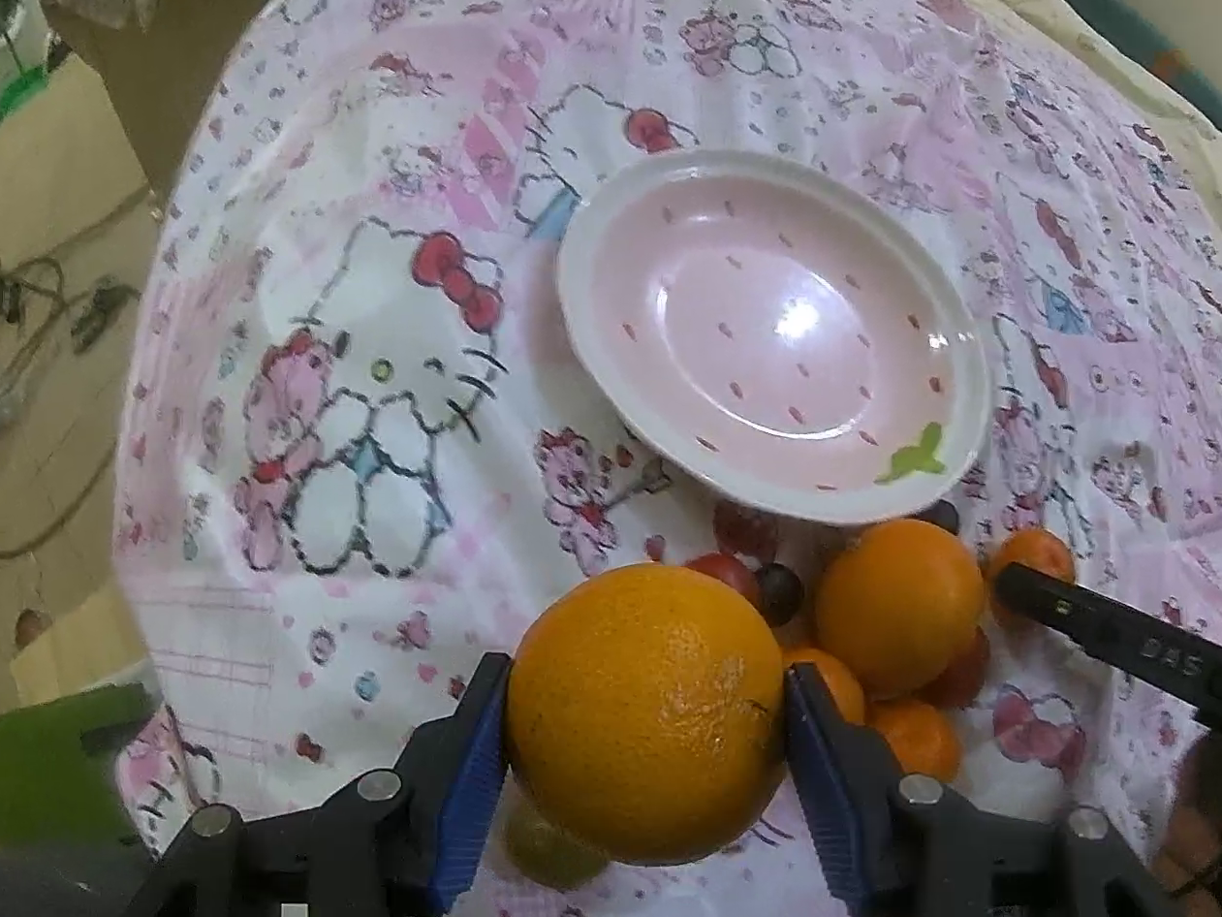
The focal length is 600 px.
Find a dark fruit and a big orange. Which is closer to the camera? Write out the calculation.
Dark fruit: pixel (781, 592), depth ≈ 20.6 cm
Big orange: pixel (642, 711), depth ≈ 9.2 cm
Depths: 9.2 < 20.6
Closer: big orange
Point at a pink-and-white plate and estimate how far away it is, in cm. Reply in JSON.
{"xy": [749, 312], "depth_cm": 25.7}
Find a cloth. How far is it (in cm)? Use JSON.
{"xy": [372, 457], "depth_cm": 17.7}
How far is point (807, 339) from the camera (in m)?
0.260
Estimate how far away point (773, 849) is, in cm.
17.9
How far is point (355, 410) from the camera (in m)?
0.180
